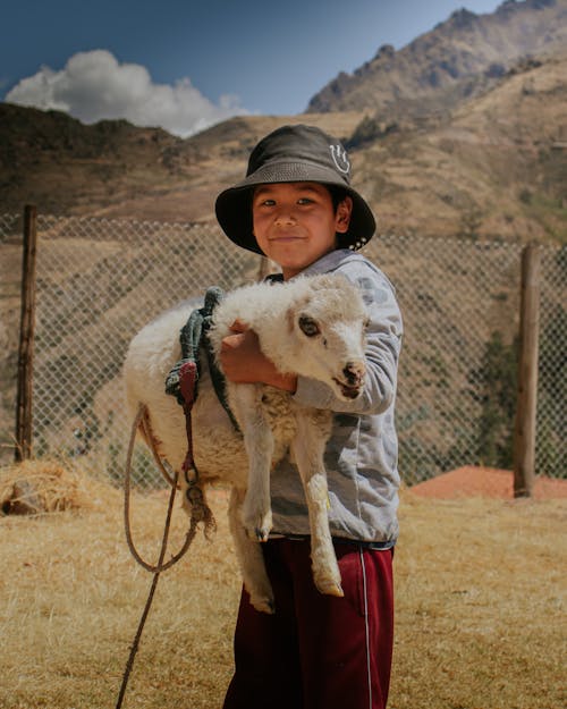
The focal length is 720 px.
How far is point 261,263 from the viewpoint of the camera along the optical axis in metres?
6.02

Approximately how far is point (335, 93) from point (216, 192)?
1733 inches

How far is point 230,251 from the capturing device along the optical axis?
18891 millimetres

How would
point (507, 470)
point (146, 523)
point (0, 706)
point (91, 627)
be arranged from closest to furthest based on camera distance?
point (0, 706) → point (91, 627) → point (146, 523) → point (507, 470)

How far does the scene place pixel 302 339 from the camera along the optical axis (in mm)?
1595

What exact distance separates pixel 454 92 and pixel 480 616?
69004 mm

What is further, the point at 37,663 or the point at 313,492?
the point at 37,663

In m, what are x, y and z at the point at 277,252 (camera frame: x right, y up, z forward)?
(-0.02, 0.27, 1.88)

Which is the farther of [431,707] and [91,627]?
[91,627]

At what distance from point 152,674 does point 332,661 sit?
5.60ft

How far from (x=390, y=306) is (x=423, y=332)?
616 inches

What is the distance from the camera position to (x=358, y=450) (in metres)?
1.77

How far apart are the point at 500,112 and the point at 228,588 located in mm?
40491

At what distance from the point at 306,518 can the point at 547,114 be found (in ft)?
141

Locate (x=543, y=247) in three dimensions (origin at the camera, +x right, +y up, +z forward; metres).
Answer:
(2.63, 1.08, 7.30)

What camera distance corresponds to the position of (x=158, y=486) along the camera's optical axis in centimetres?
762

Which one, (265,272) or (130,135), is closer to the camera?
(265,272)

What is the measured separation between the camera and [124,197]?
36.4 metres

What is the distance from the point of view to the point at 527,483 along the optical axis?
6918mm

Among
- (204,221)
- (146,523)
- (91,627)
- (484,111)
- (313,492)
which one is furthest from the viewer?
(484,111)

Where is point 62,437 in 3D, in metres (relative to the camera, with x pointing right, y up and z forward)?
(-2.27, -0.85, 7.43)

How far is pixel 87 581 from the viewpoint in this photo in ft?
14.0

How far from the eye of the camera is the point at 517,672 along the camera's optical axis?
3246 mm
